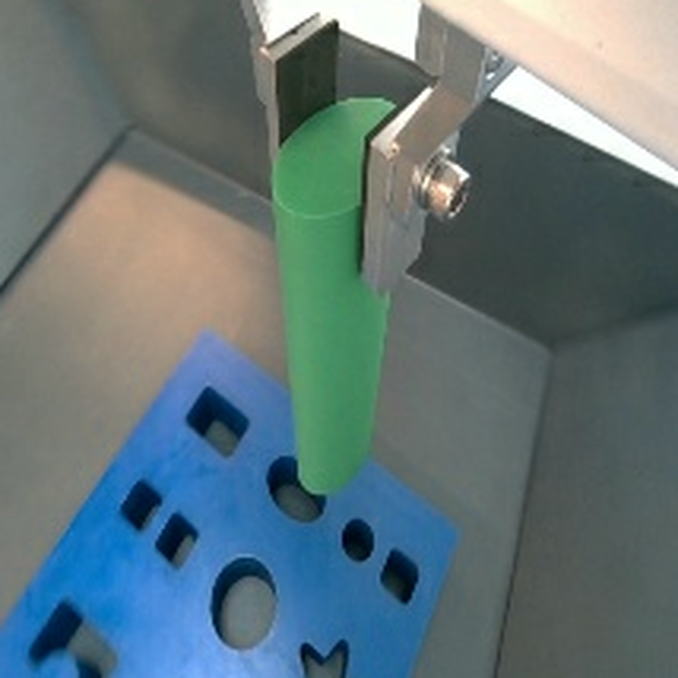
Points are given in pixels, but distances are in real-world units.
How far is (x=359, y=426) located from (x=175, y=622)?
0.630 ft

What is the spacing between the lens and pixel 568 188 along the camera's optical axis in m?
0.399

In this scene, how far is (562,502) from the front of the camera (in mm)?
394

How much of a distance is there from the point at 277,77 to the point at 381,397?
335mm

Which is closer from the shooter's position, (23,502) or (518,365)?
(23,502)

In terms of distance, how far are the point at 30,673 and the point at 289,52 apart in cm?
32.3

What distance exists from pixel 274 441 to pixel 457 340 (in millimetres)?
201

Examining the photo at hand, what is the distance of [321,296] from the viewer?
147 mm

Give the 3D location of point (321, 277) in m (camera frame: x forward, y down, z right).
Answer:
(0.141, -0.013, -0.005)

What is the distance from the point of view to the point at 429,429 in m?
0.437

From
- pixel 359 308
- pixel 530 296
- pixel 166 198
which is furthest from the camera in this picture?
pixel 166 198

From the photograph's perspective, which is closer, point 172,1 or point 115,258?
point 172,1

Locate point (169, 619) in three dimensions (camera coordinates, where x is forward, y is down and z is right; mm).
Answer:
(317, 135, -109)

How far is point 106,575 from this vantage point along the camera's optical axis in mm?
324

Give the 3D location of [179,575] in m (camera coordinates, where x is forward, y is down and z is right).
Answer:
(0.328, 0.118, -0.106)

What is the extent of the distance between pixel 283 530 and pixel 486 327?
252 millimetres

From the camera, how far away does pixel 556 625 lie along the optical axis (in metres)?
0.352

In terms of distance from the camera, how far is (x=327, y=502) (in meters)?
0.354

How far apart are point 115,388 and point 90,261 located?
0.113m

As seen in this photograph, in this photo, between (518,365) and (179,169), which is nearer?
(518,365)

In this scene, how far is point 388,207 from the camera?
11.9 centimetres

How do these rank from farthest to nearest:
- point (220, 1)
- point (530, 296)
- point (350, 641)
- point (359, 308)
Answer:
point (530, 296)
point (220, 1)
point (350, 641)
point (359, 308)

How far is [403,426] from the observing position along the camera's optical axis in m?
0.437
